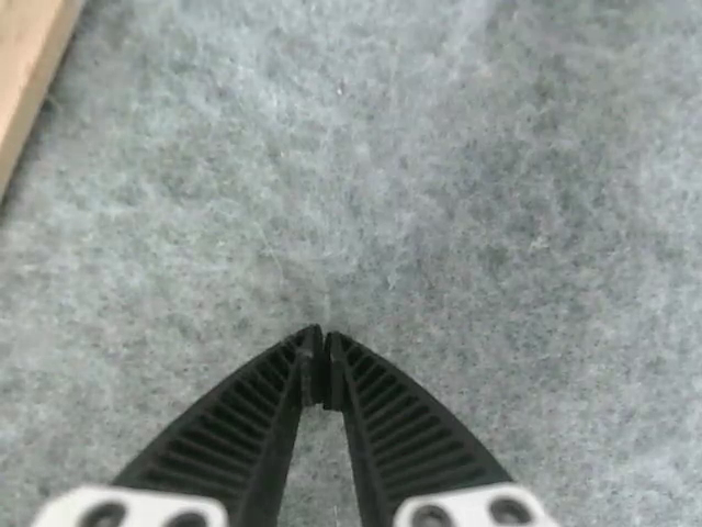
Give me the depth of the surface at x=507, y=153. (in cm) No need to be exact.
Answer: Around 12 centimeters.
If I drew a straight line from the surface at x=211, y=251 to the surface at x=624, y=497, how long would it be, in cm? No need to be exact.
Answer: Around 13 centimeters.
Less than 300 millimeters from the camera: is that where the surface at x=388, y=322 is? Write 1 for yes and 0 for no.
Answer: 1
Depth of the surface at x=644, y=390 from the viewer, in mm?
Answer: Around 134 millimeters.
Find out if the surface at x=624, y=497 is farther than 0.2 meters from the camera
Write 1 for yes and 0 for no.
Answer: 0
